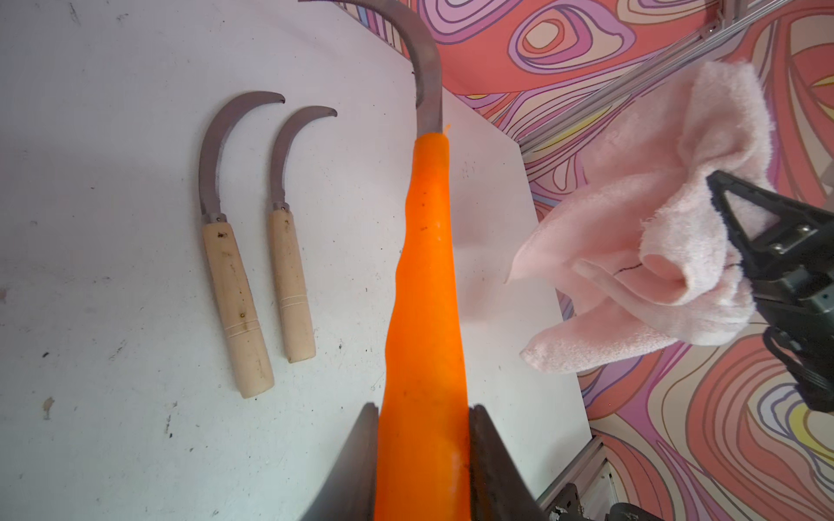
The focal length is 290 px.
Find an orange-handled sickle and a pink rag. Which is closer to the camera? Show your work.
Orange-handled sickle: pixel (424, 417), depth: about 7.6 cm
Pink rag: pixel (603, 245), depth: about 29.6 cm
Comparison: 7.6 < 29.6
Closer: orange-handled sickle
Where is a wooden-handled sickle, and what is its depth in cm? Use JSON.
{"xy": [236, 306], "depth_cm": 21.6}
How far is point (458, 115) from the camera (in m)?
0.608
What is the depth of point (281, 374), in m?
0.247
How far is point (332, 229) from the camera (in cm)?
32.1
